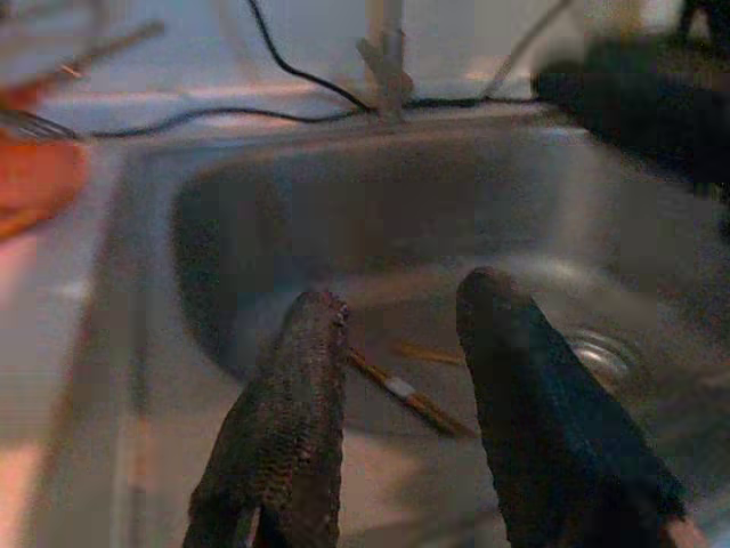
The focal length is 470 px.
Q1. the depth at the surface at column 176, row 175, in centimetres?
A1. Somewhere near 34.7 centimetres.

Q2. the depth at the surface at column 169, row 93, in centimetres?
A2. Somewhere near 43.6 centimetres.

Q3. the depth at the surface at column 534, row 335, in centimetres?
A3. Somewhere near 7.5 centimetres.

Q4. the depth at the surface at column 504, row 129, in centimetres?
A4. Somewhere near 49.4 centimetres.

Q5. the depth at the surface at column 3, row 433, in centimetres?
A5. Somewhere near 13.5 centimetres.

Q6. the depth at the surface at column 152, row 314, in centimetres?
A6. Somewhere near 18.7 centimetres.

